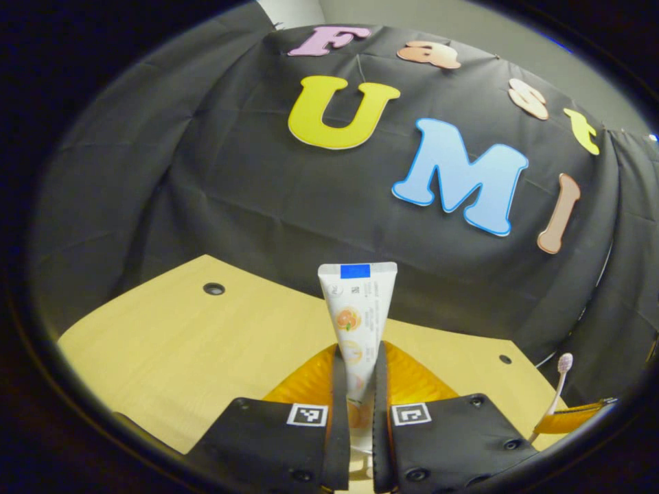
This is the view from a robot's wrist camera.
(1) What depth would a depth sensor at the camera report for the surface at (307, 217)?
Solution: 611 millimetres
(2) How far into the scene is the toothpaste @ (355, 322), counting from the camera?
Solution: 100 millimetres
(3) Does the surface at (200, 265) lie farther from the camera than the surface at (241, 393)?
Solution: yep
